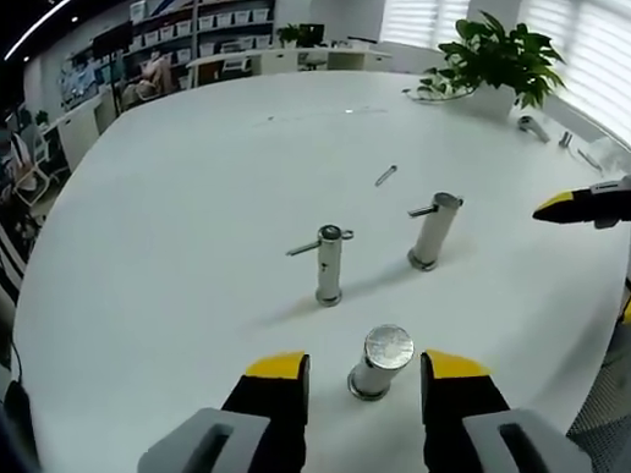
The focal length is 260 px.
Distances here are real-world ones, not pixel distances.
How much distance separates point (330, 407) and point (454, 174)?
0.325m

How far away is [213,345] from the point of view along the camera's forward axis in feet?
0.508

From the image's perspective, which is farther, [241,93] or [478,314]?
[241,93]

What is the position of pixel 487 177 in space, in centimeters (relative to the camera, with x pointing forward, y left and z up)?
(31.7, -25.2, 9.1)

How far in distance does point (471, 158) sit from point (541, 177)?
0.167 m

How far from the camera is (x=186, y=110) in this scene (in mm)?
551

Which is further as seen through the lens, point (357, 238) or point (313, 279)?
point (357, 238)

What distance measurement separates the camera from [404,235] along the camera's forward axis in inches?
8.95

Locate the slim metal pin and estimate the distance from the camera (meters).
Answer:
[330, 265], 0.148 meters

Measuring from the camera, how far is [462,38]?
0.549 metres

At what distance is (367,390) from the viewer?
4.65 inches

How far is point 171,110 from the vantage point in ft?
1.877

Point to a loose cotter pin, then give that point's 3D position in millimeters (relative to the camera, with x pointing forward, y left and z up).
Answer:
[384,175], at (300, -82, 75)

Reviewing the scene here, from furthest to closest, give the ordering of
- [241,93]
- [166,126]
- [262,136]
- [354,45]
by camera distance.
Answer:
[354,45], [241,93], [166,126], [262,136]

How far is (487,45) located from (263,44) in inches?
180.68

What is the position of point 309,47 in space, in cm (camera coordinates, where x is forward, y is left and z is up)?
(270.1, 18.9, 244.0)

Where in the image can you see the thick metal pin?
(433, 229)

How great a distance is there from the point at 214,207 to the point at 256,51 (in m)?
2.838

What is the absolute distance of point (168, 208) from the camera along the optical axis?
26.0 cm

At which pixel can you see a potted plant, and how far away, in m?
(497, 58), 0.456 m

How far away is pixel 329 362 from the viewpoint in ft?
0.483
